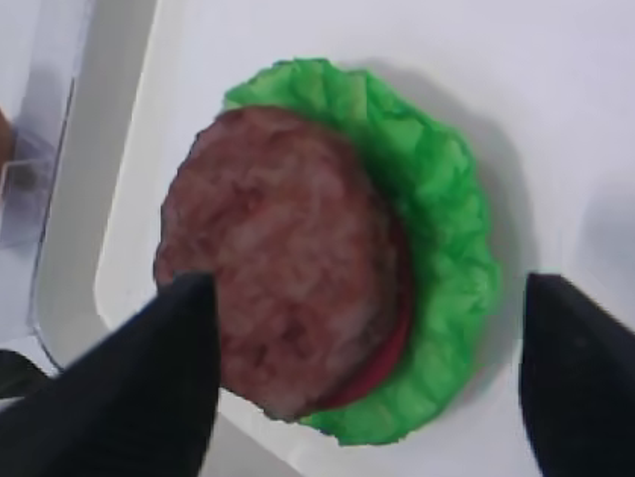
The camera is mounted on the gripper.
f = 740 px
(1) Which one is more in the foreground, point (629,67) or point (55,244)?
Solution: point (629,67)
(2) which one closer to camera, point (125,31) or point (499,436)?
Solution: point (499,436)
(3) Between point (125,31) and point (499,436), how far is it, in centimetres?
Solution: ~20cm
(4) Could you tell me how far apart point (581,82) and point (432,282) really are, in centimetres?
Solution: ~7cm
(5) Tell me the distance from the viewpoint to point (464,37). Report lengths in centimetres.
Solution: ~22cm
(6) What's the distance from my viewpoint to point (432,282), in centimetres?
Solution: ~22cm
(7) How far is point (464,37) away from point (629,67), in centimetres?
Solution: ~5cm
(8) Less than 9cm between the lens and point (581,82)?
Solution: no
